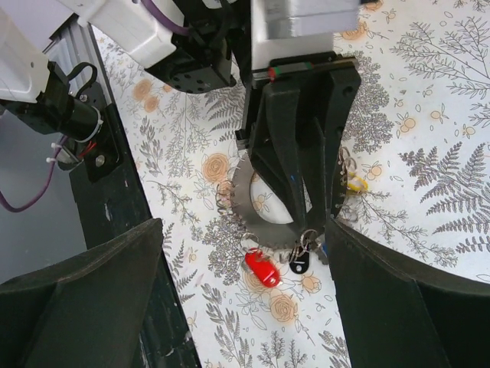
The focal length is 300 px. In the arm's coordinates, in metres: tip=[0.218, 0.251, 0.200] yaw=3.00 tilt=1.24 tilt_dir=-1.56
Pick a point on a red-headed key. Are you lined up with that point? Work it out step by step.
Red-headed key: at (257, 262)
Where the gripper would land if it went straight down: (317, 260)
Offset right in the picture ≈ -0.066 m
Offset up in the picture ≈ 0.000 m
Picture right, in the arm's axes = (cos(yaw), sin(yaw)) = (cos(3.00), sin(3.00)) = (-0.990, 0.141)
Picture up, in the arm's axes = (-sin(yaw), cos(yaw)) = (-0.141, -0.990)
Move = offset right · picture right + offset up · picture up = -0.066 · (-0.990, 0.141) + 0.000 · (-0.141, -0.990) = (0.065, -0.009) m
Target = tip + move = (0.218, 0.251) + (0.065, -0.009) = (0.283, 0.242) m
Distance to move = √(0.065² + (-0.009)²) = 0.066 m
Lined up (within 0.02 m)? 0.066 ≥ 0.02, so no
